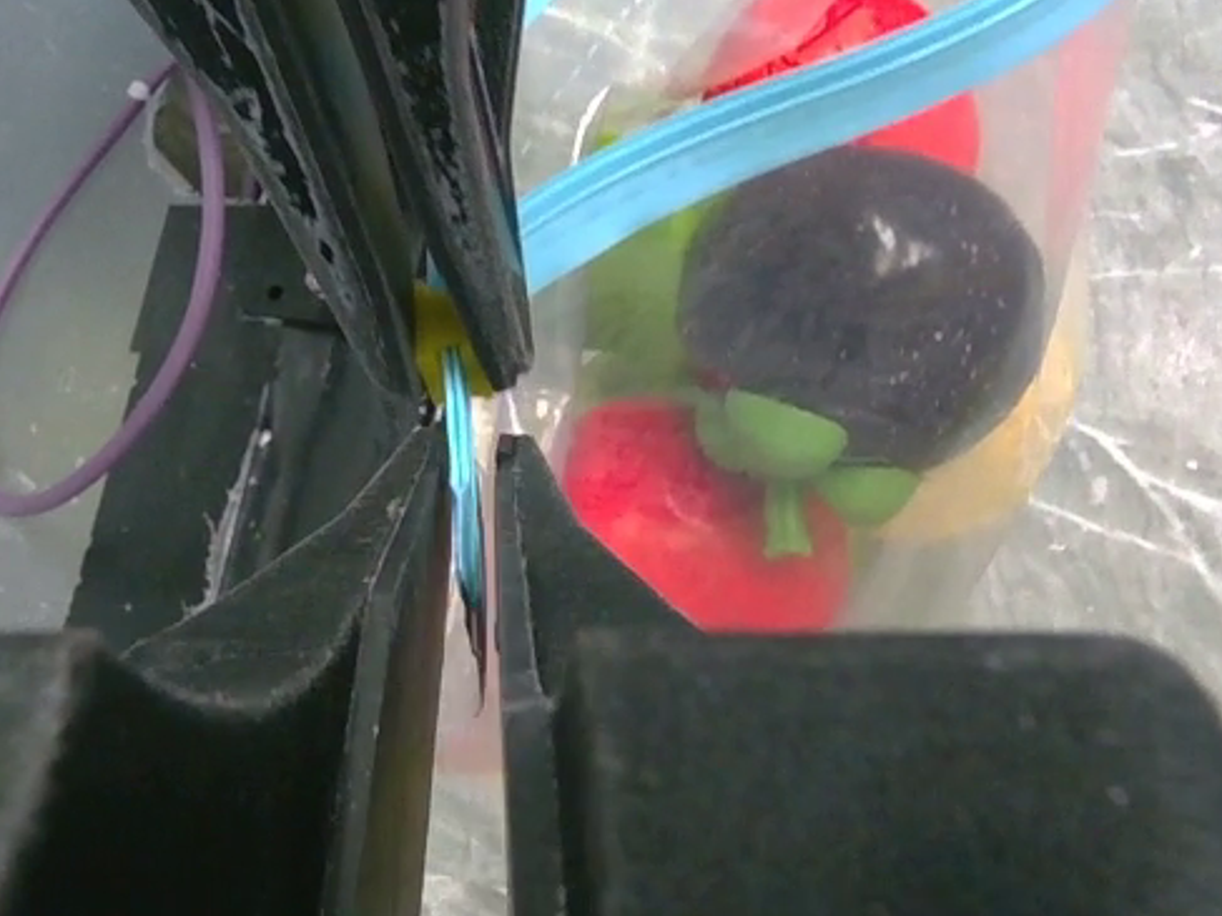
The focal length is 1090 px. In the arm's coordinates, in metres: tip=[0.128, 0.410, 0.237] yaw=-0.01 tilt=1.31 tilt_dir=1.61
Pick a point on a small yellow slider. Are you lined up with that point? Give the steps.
Small yellow slider: pixel (432, 337)
Where the gripper would land if lowered vertically: (469, 458)
Gap right in the image ≈ 0.003 m
Gap up in the image ≈ 0.005 m
Image right, in the arm's axes = (cos(yaw), sin(yaw)) = (cos(-0.01), sin(-0.01)) = (1.000, -0.010)
Image up, in the arm's axes = (-sin(yaw), cos(yaw)) = (0.010, 1.000)
Move = gap right × image right + gap up × image up = 0.003 × (1.000, -0.010) + 0.005 × (0.010, 1.000) = (0.003, 0.005) m
Goal = tip + move = (0.128, 0.410) + (0.003, 0.005) = (0.131, 0.415) m
Length of the move = √(0.003² + 0.005²) = 0.006 m
Lined up (within 0.02 m)? 0.006 < 0.02, so yes
